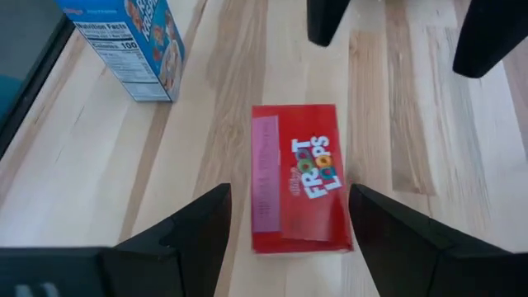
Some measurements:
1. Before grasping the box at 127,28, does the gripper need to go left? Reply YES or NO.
YES.
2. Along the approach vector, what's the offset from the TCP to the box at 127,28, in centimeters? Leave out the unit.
11.0
